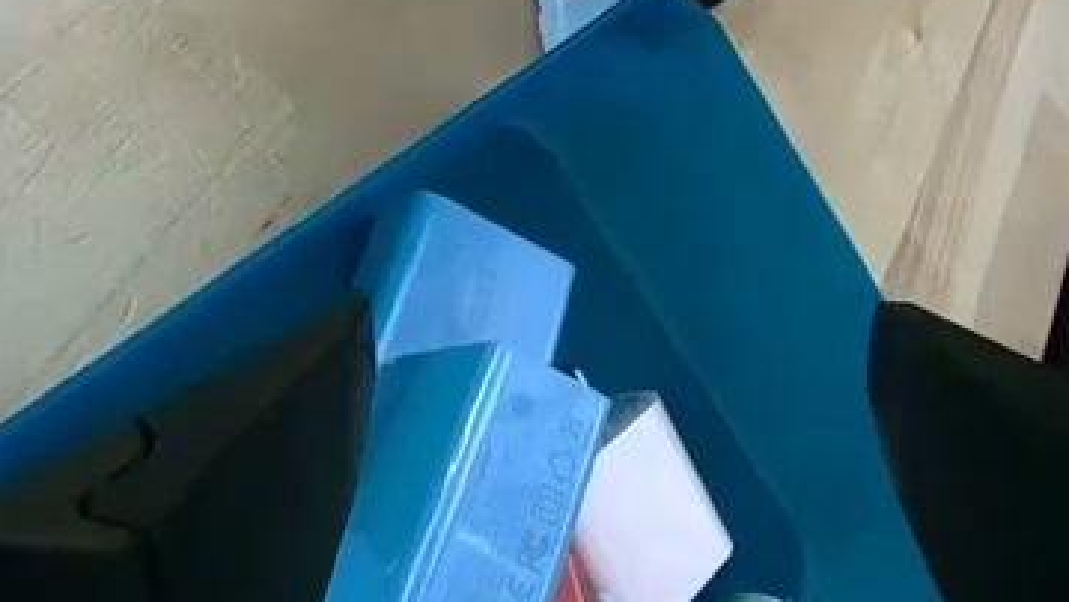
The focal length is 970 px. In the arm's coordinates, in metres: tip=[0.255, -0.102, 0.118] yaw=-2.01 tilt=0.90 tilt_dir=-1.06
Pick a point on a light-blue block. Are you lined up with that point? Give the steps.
Light-blue block: pixel (460, 430)
Going straight down, the gripper lands at: (228, 420)
Error right in the image ≈ 0.011 m
Error up in the image ≈ -0.006 m
Image right, in the arm's axes = (cos(yaw), sin(yaw)) = (cos(-2.01), sin(-2.01)) = (-0.425, -0.905)
Image up, in the arm's axes = (-sin(yaw), cos(yaw)) = (0.905, -0.425)
Move = error right × image right + error up × image up = 0.011 × (-0.425, -0.905) + (-0.006) × (0.905, -0.425) = (-0.010, -0.007) m
New position = tip + move = (0.255, -0.102) + (-0.010, -0.007) = (0.245, -0.109) m
Length of the move = √((-0.010)² + (-0.007)²) = 0.012 m
Lined up (within 0.02 m)? 0.012 < 0.02, so yes
